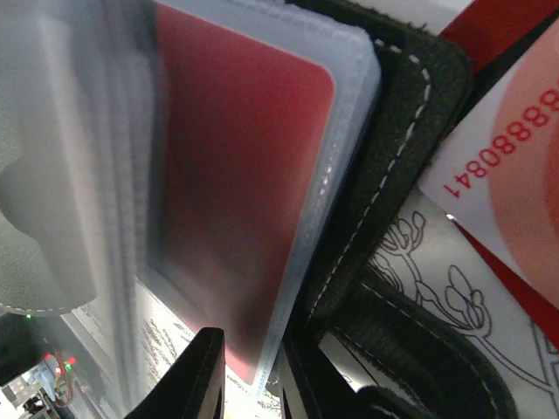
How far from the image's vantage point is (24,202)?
0.09 meters

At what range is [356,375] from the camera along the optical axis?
0.294ft

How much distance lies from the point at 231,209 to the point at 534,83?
0.181 feet

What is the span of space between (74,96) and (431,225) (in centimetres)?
7.3

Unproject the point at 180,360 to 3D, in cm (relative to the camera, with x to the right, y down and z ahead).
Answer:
(-1.9, 2.9, 7.2)

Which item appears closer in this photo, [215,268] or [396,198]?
[396,198]

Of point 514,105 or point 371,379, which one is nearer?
point 514,105

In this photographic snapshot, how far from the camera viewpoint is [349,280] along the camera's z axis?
7.4cm

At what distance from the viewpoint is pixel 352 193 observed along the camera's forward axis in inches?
2.49

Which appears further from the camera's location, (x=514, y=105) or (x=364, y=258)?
(x=364, y=258)

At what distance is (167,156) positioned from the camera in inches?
3.48

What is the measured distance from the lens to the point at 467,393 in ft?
0.23

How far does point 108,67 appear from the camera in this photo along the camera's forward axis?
2.93 inches

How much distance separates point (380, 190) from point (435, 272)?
0.056 ft

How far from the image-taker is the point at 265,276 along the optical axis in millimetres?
82

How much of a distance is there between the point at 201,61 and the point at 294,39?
0.02m

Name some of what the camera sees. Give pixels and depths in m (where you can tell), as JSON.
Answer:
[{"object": "clear sleeve", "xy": [323, 166]}, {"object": "red card", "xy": [236, 183], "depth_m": 0.076}]

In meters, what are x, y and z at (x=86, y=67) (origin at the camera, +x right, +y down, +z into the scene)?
(-0.039, -0.029, 0.073)
